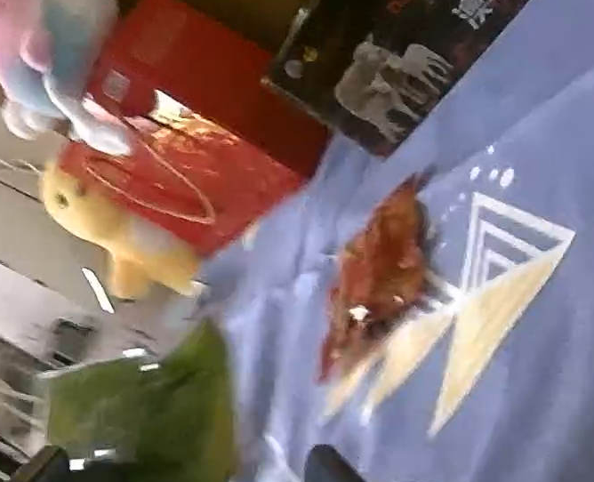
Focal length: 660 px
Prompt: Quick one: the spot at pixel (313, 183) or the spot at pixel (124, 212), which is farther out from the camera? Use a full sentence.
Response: Comparing how far the spot at pixel (124, 212) and the spot at pixel (313, 183) are from the camera, the farther is the spot at pixel (124, 212).

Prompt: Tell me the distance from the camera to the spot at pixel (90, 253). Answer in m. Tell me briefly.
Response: The spot at pixel (90, 253) sits 0.911 m from the camera.

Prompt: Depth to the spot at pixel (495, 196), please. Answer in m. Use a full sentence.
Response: The spot at pixel (495, 196) lies at roughly 0.233 m from the camera.

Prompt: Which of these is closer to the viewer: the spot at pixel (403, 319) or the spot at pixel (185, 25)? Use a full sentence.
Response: Of the spot at pixel (403, 319) and the spot at pixel (185, 25), the shallower in depth is the spot at pixel (403, 319).

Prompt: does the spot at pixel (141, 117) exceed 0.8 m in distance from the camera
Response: no

